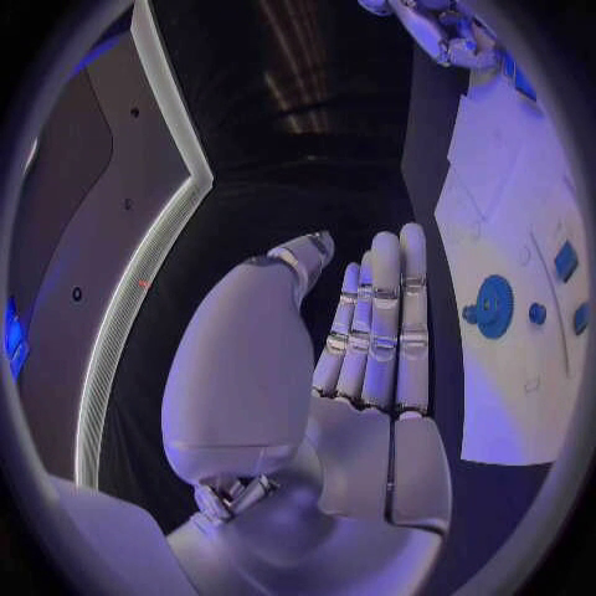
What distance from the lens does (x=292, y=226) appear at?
2.927 ft

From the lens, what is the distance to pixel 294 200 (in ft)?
3.21

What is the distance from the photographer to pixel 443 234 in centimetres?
25.1

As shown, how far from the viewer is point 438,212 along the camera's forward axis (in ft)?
0.88
